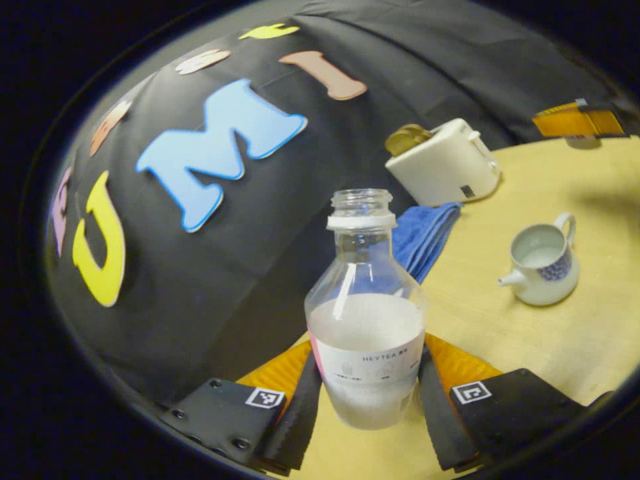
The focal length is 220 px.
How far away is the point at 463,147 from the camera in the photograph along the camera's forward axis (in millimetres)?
321

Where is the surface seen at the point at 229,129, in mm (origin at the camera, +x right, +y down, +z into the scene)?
(-228, -290, 409)

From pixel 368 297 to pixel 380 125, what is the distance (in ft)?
1.85

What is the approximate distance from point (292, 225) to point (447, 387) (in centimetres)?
42.2

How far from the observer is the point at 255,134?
42.0 centimetres

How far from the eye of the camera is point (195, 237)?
0.41 metres

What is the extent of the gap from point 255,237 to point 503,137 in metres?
0.88

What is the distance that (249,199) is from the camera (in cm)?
42.9

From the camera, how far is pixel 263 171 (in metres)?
0.43

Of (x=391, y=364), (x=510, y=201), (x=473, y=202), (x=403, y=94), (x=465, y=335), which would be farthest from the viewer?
(x=403, y=94)

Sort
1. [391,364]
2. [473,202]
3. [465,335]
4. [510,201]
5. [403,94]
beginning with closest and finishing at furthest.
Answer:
1. [391,364]
2. [465,335]
3. [510,201]
4. [473,202]
5. [403,94]

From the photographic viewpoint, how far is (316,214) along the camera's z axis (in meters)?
0.46

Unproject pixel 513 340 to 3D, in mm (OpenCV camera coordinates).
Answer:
(213, 134, 140)

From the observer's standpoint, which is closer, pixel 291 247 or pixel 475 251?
pixel 475 251

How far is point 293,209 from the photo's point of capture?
44.7cm

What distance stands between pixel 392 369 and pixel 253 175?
17.86 inches

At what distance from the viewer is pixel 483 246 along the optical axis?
294 millimetres

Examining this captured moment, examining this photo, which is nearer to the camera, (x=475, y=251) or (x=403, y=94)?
(x=475, y=251)

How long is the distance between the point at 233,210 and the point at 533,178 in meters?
0.66

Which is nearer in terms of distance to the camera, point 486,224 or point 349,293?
point 349,293

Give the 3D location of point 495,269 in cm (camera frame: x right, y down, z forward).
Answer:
(26.3, 5.1, 23.9)

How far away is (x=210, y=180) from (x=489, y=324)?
22.80 inches

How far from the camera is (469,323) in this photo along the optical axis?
21.5 cm
